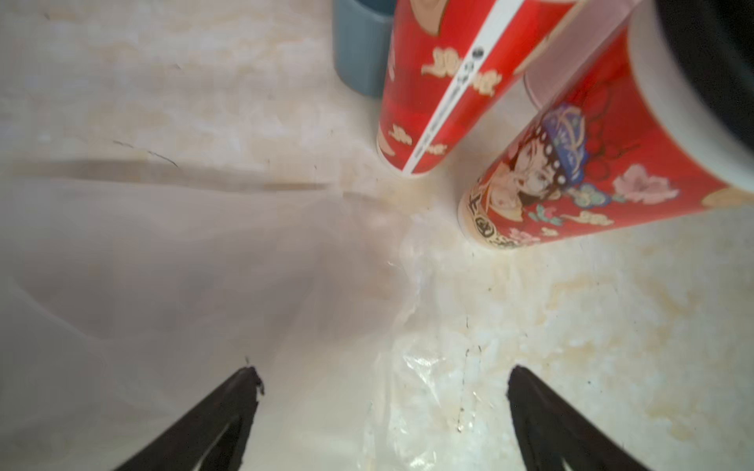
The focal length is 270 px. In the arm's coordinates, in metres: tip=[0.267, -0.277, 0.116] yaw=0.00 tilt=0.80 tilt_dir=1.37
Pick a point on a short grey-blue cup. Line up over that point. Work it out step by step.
Short grey-blue cup: at (362, 18)
Going straight down, the gripper lands at: (352, 353)
Error right in the image ≈ -0.007 m, after correcting for the viewing angle (in raw pixels, the point is right of the landing spot)
Error up in the image ≈ 0.198 m
Image right, in the arm's axes = (cos(yaw), sin(yaw)) = (cos(0.00), sin(0.00)) = (1.000, 0.000)
Image up, in the arm's axes = (-sin(yaw), cos(yaw)) = (0.000, 1.000)
Move = error right · image right + error up · image up = -0.007 · (1.000, 0.000) + 0.198 · (0.000, 1.000) = (-0.007, 0.198) m
New position = tip + move = (0.267, -0.277) + (-0.007, 0.198) = (0.260, -0.079) m
Distance to move = √((-0.007)² + 0.198²) = 0.198 m
Lined up to begin with (within 0.02 m)? 0.198 ≥ 0.02, so no
